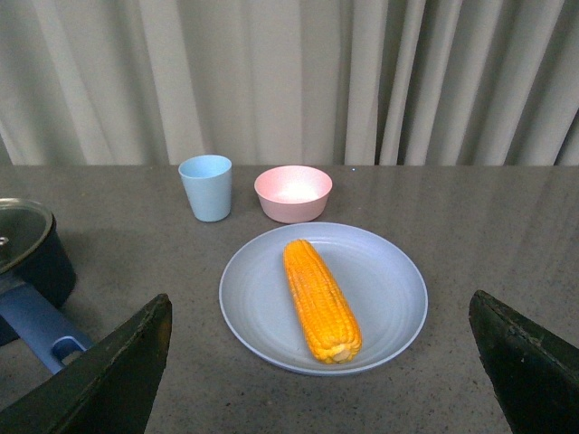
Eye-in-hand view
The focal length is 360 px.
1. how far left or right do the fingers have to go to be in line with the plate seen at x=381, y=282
right: 10.1 cm
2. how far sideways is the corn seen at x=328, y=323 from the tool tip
right: 2.8 cm
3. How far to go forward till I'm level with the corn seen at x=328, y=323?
approx. 16.7 cm
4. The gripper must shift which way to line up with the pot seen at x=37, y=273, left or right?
left
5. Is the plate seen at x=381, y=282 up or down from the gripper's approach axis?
down
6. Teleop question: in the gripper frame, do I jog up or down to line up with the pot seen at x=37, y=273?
down
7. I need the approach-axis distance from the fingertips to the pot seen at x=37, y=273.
approx. 21.6 cm
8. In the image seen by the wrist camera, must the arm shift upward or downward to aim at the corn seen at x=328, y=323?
down
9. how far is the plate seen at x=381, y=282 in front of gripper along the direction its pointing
approx. 26.1 cm
